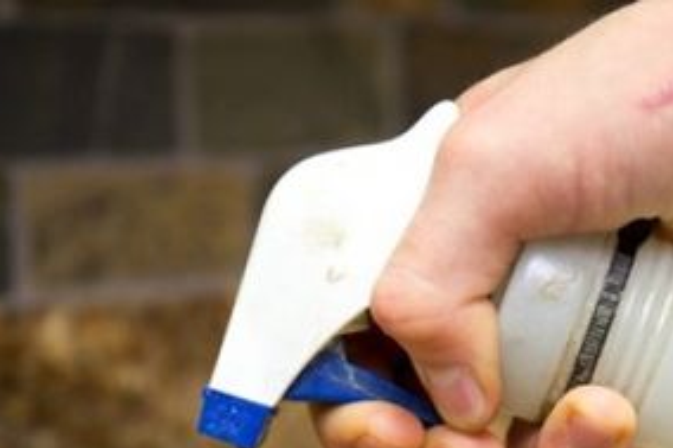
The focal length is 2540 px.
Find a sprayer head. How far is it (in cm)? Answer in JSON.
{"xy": [318, 280], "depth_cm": 58.1}
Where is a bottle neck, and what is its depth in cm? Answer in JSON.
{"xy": [664, 354], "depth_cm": 58.0}
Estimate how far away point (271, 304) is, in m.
0.581
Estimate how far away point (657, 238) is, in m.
0.599
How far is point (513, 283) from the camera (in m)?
0.582
